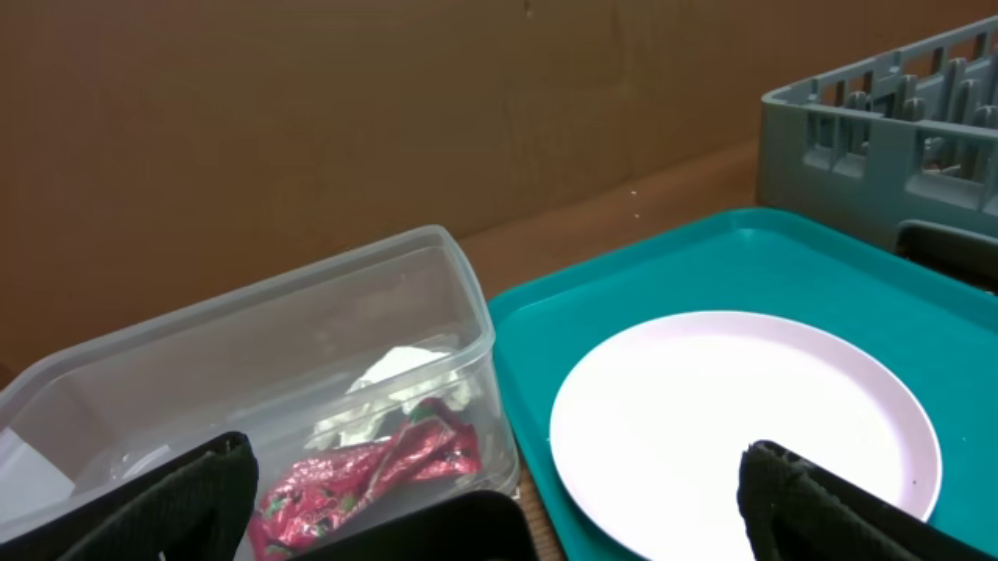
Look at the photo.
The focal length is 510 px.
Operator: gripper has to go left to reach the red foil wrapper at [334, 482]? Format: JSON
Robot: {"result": true}
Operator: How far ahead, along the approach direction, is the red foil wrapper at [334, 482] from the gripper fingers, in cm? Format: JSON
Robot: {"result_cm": 14.0}
